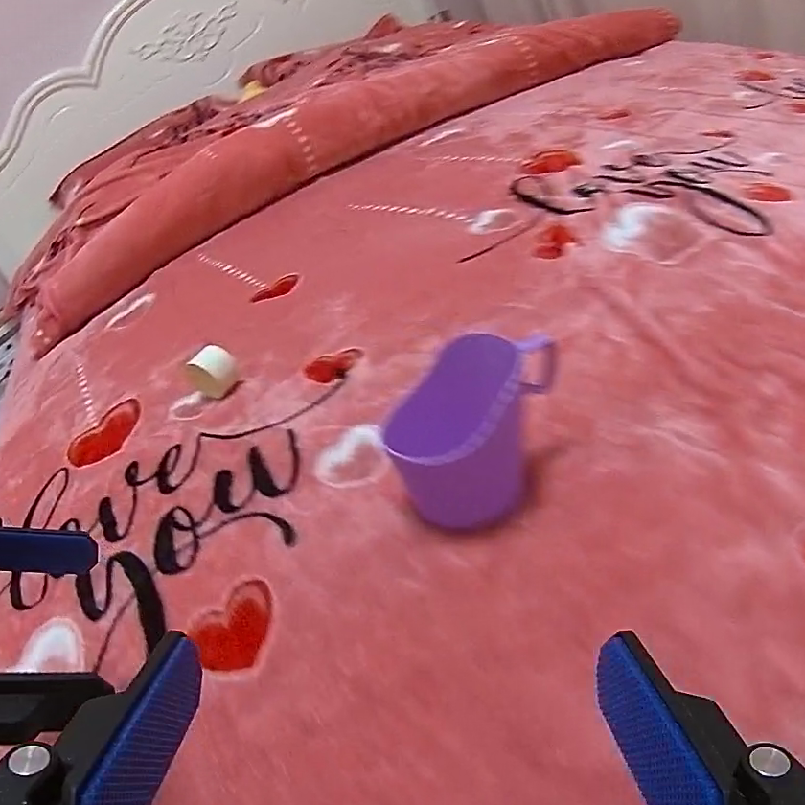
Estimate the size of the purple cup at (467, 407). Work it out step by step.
Physical size ≈ 9.2 cm
Endpoints: (437, 525), (486, 334)
Apparent size = sqrt((486 - 437)^2 + (525 - 334)^2) = 197 px
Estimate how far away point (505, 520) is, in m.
0.275
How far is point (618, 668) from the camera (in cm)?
10.6
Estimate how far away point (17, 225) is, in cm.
156.3
